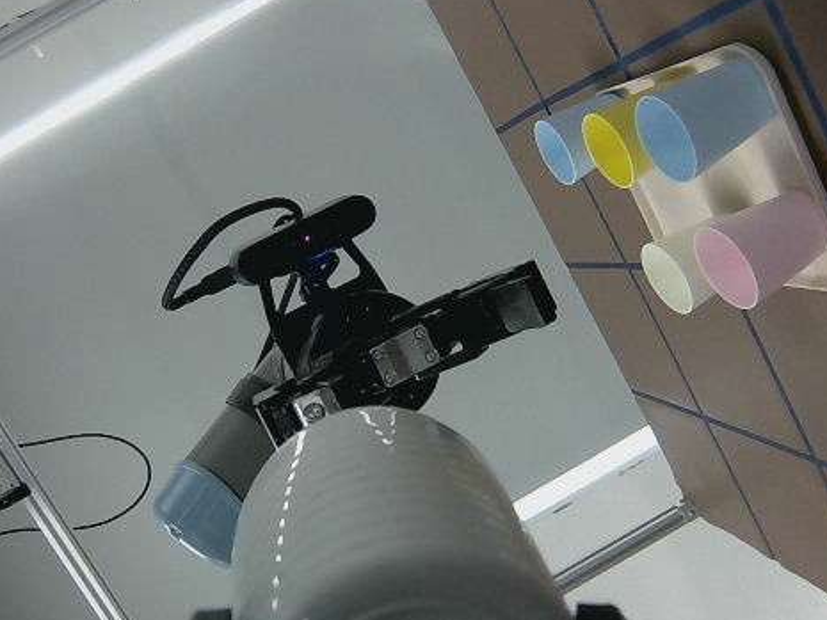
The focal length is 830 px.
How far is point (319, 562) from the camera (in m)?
0.13
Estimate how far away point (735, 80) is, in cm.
62.4
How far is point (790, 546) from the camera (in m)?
1.08
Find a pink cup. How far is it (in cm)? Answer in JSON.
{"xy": [756, 249], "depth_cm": 64.0}
